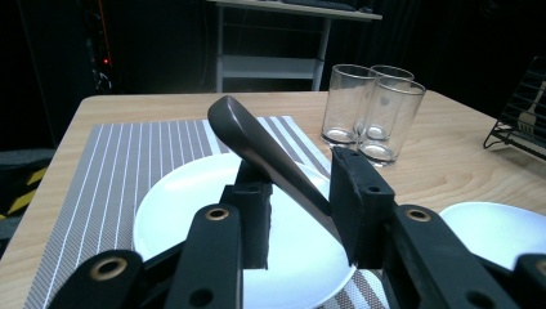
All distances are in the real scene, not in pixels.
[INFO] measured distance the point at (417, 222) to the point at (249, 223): 1.8 in.
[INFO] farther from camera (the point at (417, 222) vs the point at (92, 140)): The point at (92, 140).
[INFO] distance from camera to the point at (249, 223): 3.2 in.
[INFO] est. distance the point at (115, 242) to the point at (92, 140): 7.7 in.
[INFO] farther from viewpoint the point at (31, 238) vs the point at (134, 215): The point at (134, 215).
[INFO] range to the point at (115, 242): 9.6 in.
